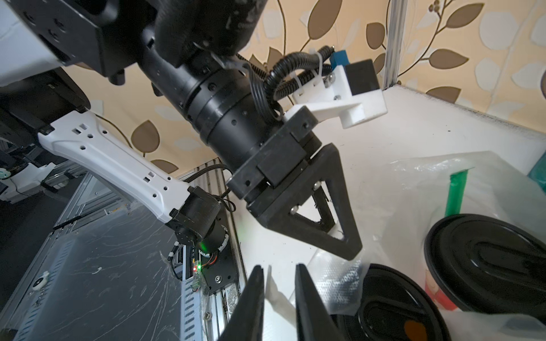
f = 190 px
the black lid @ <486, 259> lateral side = Right.
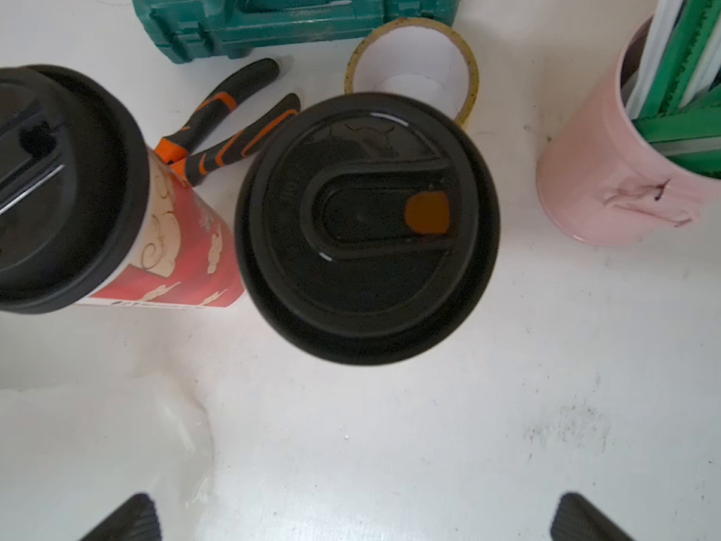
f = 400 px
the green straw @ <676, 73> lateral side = Right.
